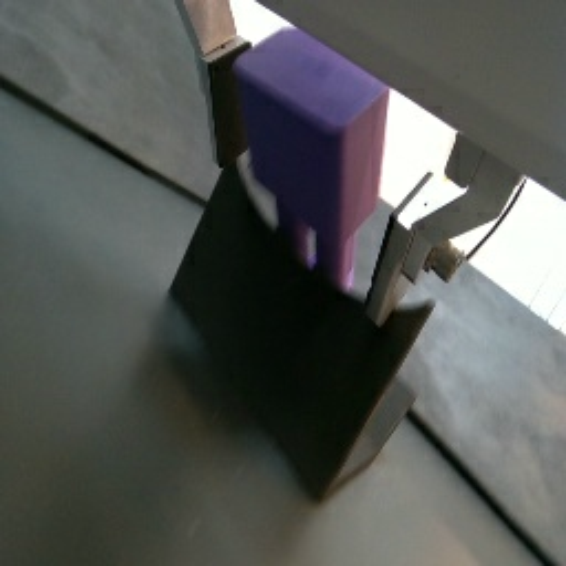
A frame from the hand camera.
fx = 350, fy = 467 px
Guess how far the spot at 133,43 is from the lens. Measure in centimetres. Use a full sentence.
The z-distance from the camera to the spot at 133,43 is 38.4 centimeters.
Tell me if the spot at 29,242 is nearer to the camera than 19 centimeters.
yes
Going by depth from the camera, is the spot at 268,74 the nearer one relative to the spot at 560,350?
yes
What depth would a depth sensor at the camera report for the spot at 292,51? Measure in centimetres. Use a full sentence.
From the lens, the spot at 292,51 is about 12.7 centimeters away.
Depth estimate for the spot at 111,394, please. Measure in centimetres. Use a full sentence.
Judging by eye, the spot at 111,394 is 11.0 centimeters from the camera.
